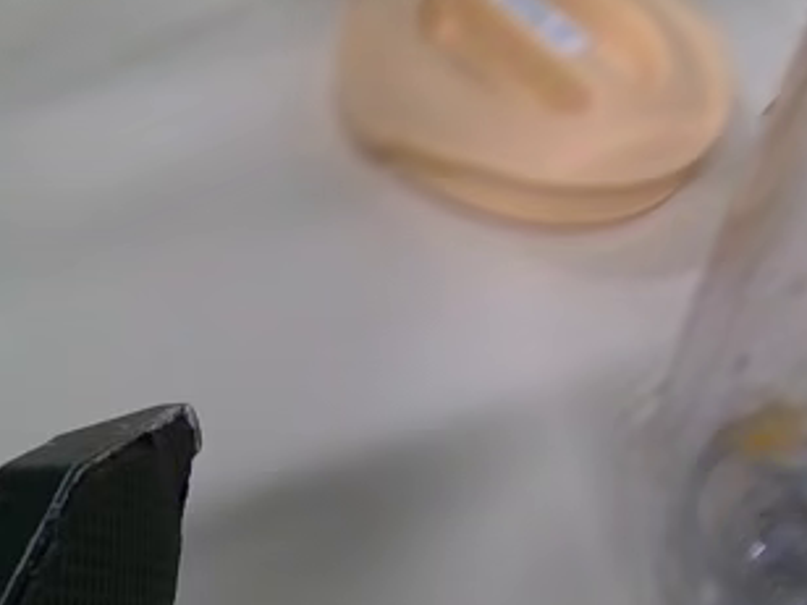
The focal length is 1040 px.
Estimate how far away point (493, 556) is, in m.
0.234
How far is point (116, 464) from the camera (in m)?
0.081
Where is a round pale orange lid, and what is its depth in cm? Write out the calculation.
Location: (541, 85)
Edges: (344, 30), (719, 137)
Span in the image = √((719 − 344)² + (137 − 30)²) = 390 px
Real span ≈ 12.3 cm
Depth = focal length × real span ÷ span in the image = 1040 × 12.3 ÷ 390 = 32.8 cm
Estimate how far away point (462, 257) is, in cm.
29.1
